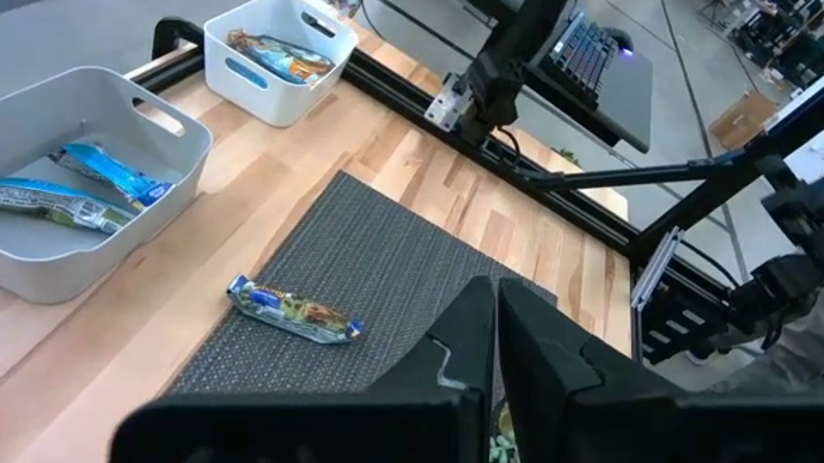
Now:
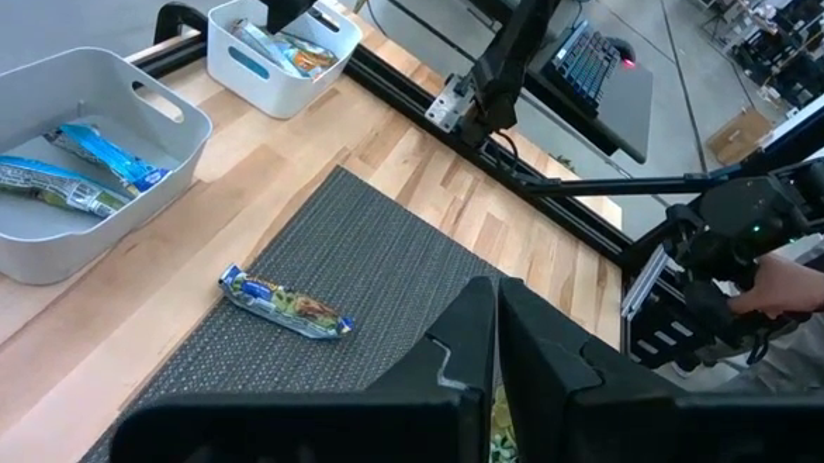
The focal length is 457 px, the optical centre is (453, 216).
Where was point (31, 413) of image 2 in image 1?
[49, 430]
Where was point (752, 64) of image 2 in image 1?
[753, 46]
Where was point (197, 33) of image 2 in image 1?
[194, 46]
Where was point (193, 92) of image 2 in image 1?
[192, 105]
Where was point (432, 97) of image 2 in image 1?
[431, 97]
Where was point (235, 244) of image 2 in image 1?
[241, 253]
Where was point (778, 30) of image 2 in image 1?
[778, 10]
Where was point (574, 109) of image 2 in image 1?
[574, 101]
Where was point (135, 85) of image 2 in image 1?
[135, 101]
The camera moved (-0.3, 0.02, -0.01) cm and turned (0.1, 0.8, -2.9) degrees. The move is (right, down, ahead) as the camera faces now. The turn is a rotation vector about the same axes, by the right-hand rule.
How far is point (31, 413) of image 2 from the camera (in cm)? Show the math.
Match in image 1: (49, 430)
Lens distortion: small
Corrected for the turn = (49, 430) rotated by (-0.1, -0.8, 2.9) degrees = (27, 413)
Shift in x = 27 - 31 = -4 px, too small to triangulate
Estimated depth ≈ 32.0 cm
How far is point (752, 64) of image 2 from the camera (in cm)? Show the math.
Match in image 1: (753, 46)
Lens distortion: small
Corrected for the turn = (753, 46) rotated by (-0.1, -0.8, 2.9) degrees = (752, 64)
Shift in x = 752 - 752 = 0 px, too small to triangulate
Estimated depth ≈ 499.4 cm
